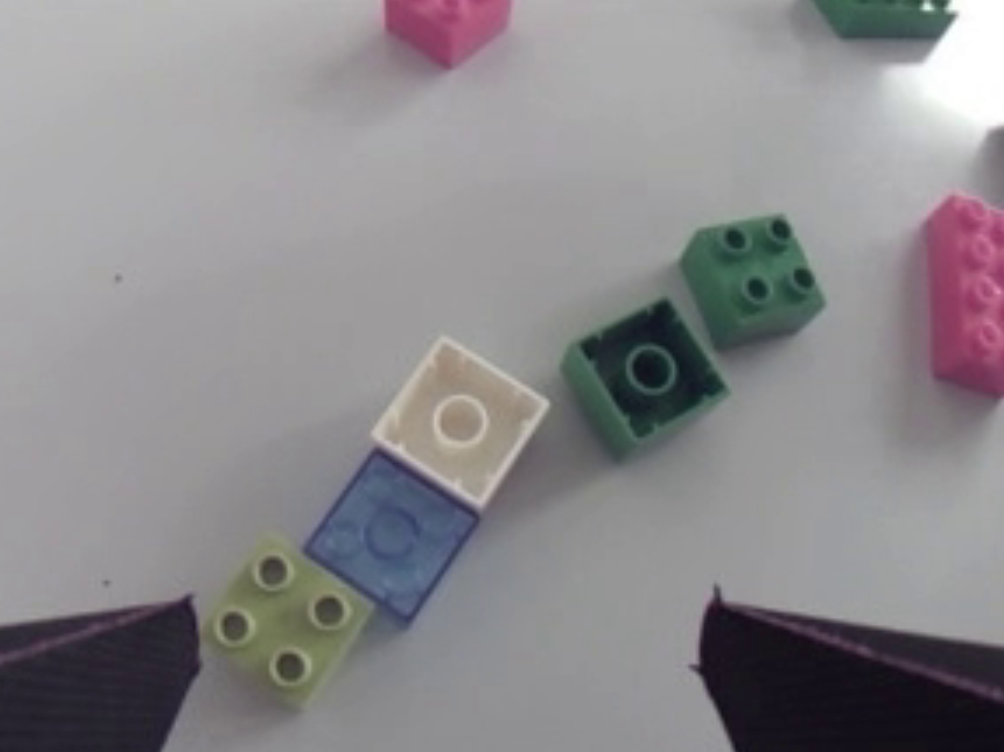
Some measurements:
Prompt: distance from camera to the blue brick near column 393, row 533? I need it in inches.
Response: About 7.3 in

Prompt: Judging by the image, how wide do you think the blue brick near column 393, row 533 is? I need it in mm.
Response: About 31 mm

